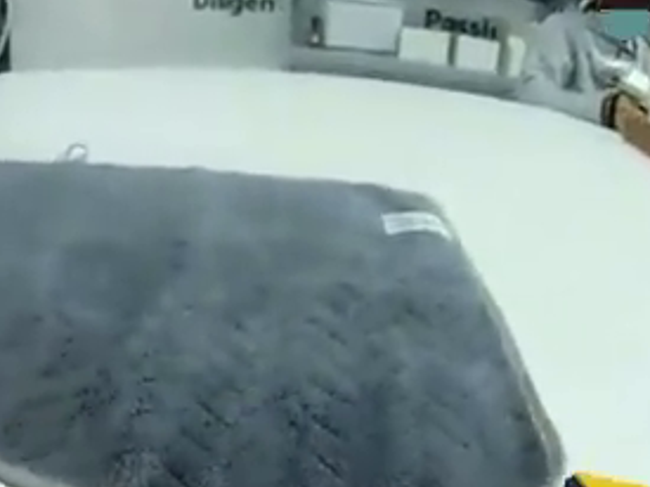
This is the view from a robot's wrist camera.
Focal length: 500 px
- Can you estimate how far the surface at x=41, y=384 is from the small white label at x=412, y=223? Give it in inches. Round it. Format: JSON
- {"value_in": 11}
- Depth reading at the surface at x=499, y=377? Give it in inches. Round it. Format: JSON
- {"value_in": 9}
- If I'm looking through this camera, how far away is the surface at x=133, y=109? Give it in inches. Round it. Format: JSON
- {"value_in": 27}
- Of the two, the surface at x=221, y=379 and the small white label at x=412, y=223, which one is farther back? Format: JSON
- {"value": "small white label at x=412, y=223"}
